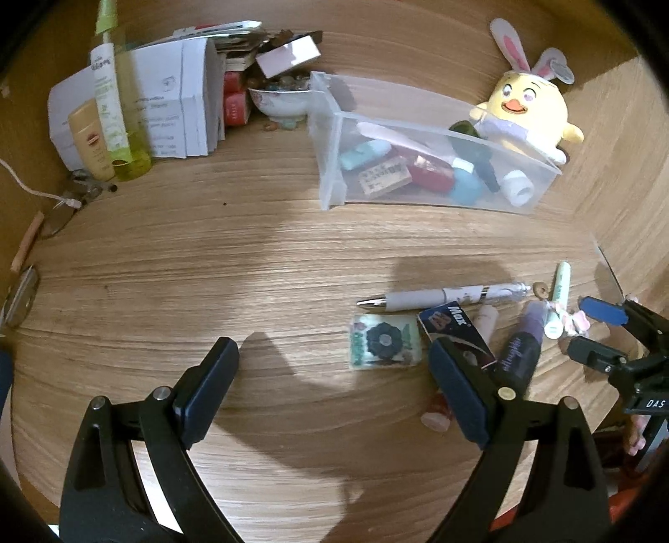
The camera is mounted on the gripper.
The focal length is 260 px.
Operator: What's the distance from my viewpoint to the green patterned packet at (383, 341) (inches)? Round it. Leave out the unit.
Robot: 5
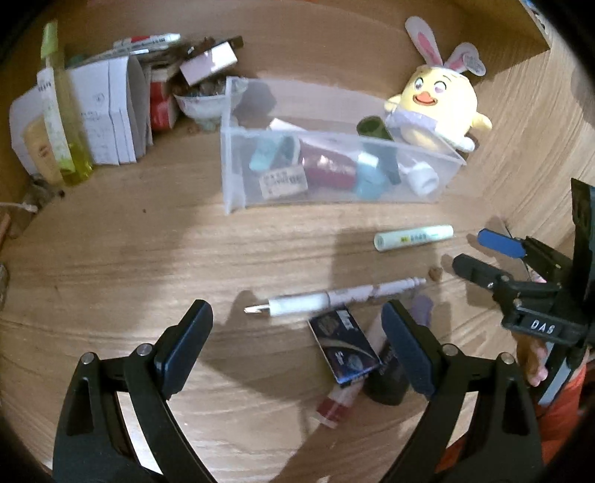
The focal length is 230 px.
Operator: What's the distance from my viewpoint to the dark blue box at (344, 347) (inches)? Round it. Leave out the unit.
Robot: 5
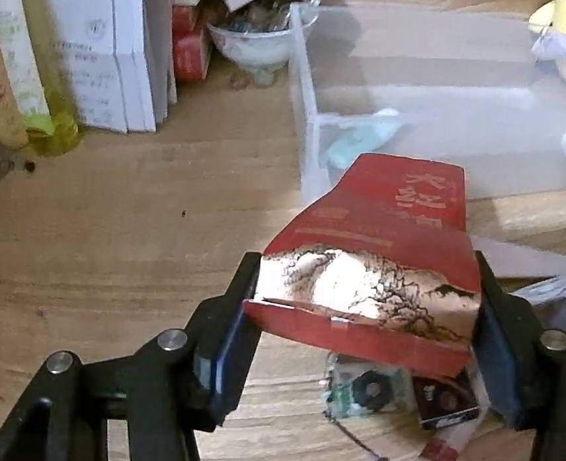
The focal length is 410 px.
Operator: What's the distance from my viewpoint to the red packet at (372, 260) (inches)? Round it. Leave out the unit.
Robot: 4
